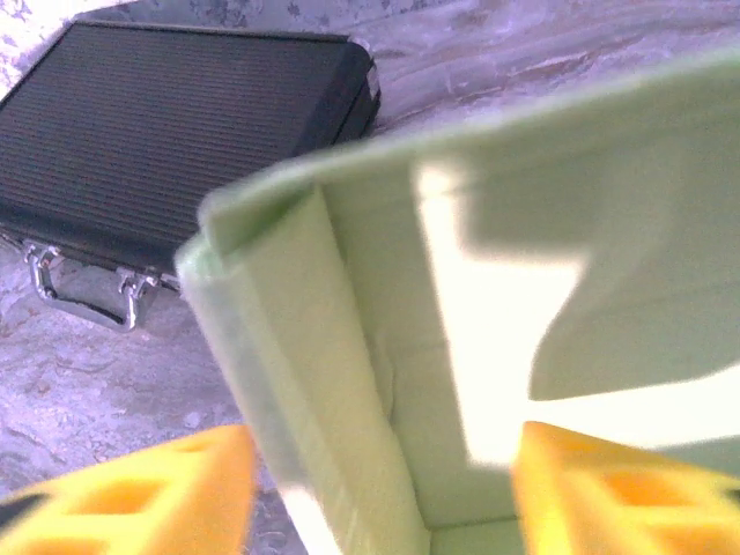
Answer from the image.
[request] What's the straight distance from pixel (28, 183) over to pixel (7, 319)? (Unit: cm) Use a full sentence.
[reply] As the crow flies, pixel (28, 183) to pixel (7, 319) is 11.3 centimetres.
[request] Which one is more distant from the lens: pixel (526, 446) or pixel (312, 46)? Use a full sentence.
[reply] Seen from the camera, of pixel (526, 446) and pixel (312, 46) the further one is pixel (312, 46).
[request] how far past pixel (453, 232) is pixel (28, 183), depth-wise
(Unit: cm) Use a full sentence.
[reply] How much farther pixel (28, 183) is than pixel (453, 232) from the camera: 21.6 centimetres.
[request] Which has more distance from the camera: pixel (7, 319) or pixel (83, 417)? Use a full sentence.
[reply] Of the pair pixel (83, 417) and pixel (7, 319), the one farther out is pixel (7, 319).
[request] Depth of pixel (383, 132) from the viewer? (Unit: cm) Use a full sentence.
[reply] Measured from the camera, pixel (383, 132) is 36.1 centimetres away.
